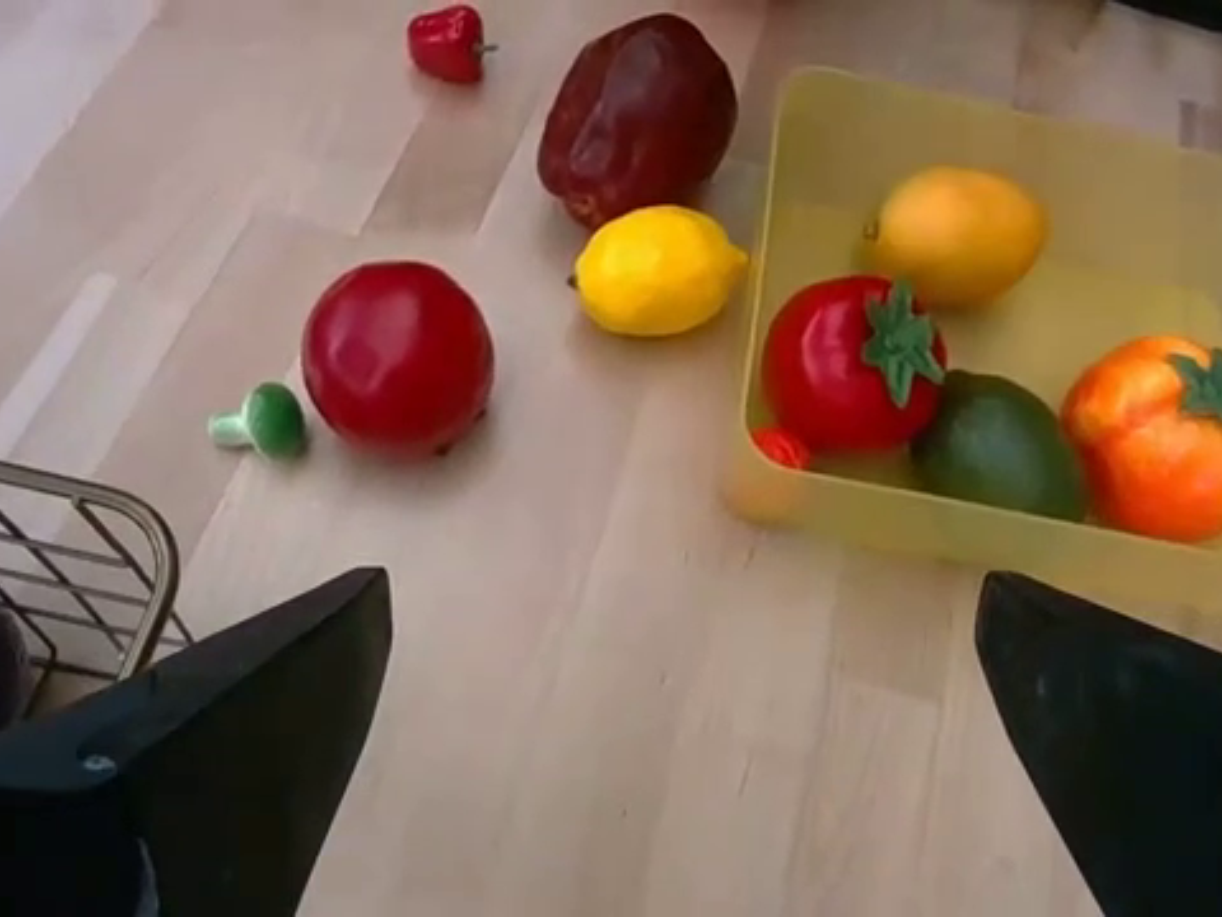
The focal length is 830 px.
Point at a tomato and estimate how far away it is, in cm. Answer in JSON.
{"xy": [398, 342], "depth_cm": 28.2}
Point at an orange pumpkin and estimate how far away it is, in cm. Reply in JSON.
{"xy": [1174, 419], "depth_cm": 30.0}
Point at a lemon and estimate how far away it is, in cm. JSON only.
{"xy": [660, 263], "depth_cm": 31.9}
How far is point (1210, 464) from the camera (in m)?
0.294
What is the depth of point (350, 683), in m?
0.093
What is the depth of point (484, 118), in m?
0.396
